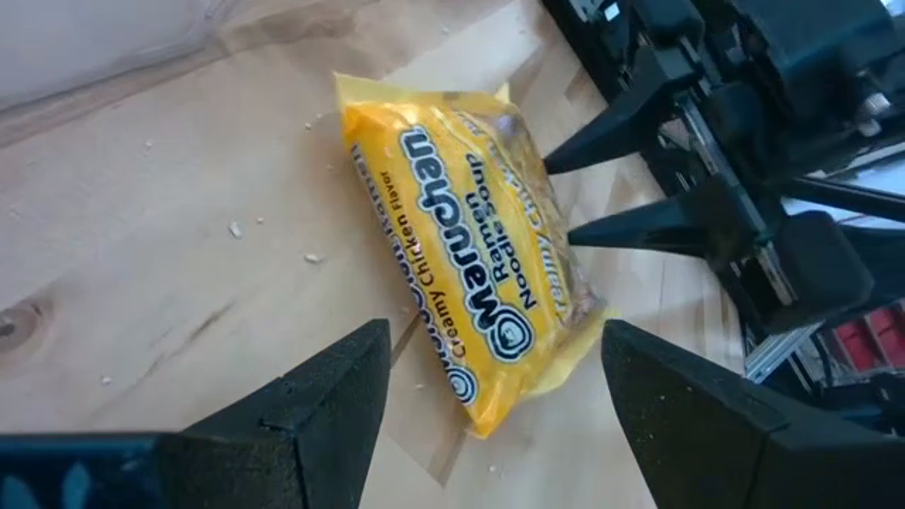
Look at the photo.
how far r the fingers from the yellow packet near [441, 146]
Report lengths in mm. A rough figure will do. Digits only.

102

